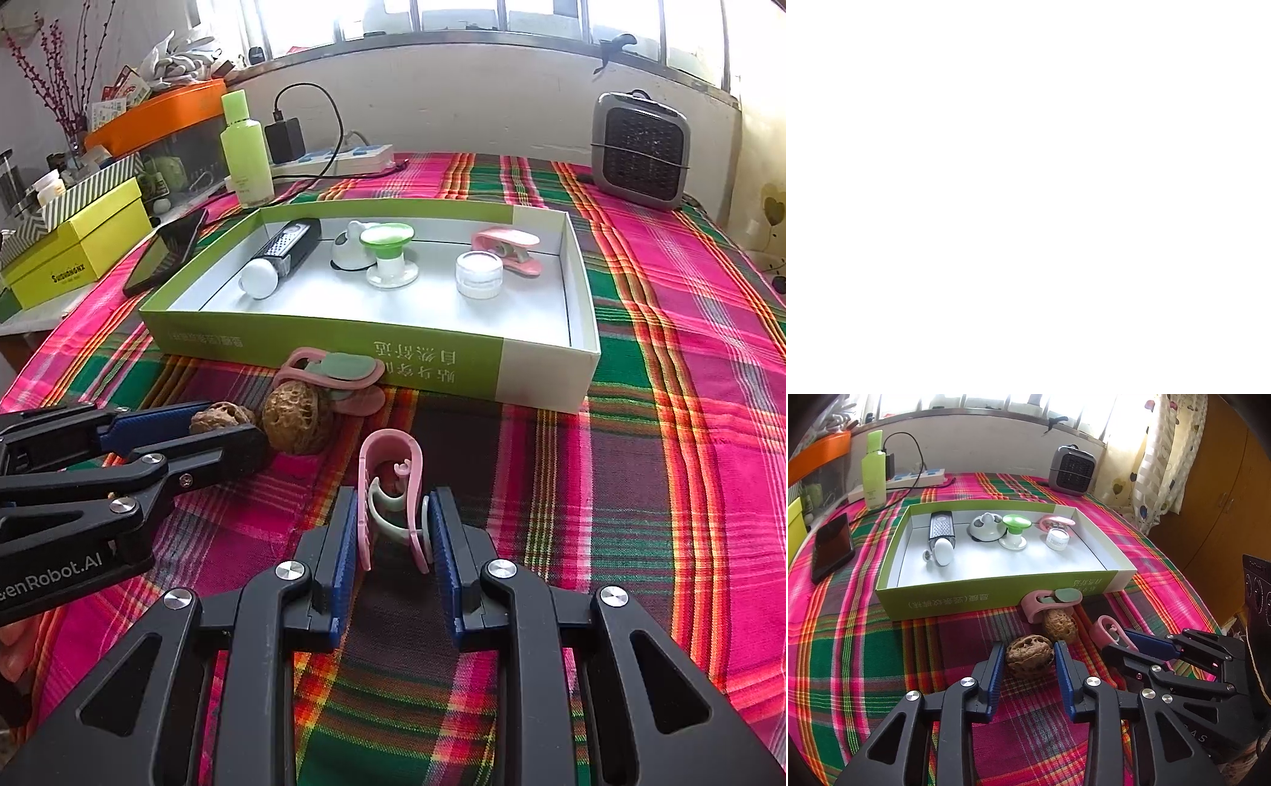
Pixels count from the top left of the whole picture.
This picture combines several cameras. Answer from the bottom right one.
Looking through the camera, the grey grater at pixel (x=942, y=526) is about 16.7 cm away.
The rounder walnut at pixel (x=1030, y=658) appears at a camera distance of 10.2 cm.
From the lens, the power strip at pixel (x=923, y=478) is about 29.3 cm away.
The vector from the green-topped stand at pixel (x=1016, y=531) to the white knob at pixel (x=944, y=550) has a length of 8.1 cm.
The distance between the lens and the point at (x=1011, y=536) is 20.0 cm.
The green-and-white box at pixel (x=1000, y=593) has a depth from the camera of 13.4 cm.
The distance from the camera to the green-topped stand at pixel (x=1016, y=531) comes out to 19.4 cm.
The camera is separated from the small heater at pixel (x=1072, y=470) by 37.9 cm.
